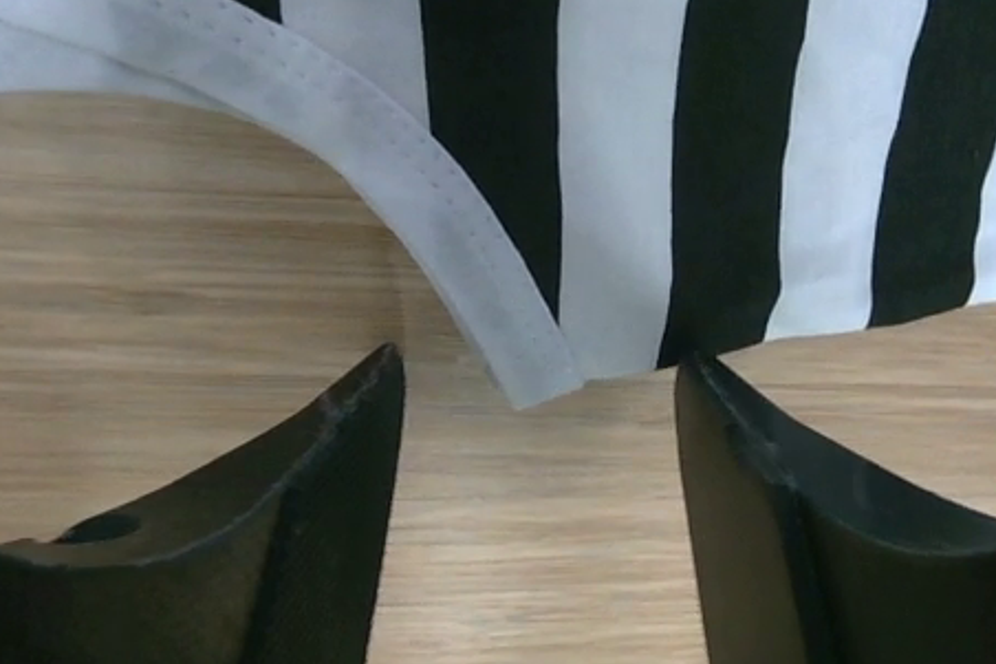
Which way is the striped cloth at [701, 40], left or right of the gripper jaws? Format: JSON
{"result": "right"}
how much further does the gripper need to advance to be level with the striped cloth
(in centimeters) No need to be exact. Format: JSON
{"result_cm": 3}
